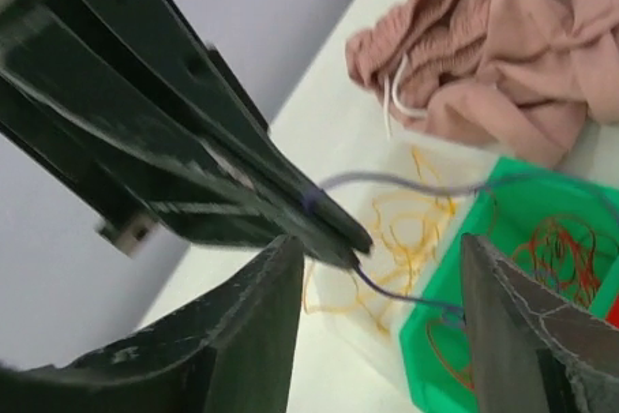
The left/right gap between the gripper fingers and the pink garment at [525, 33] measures 4.7 in right.
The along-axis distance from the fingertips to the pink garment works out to 12.8 in.
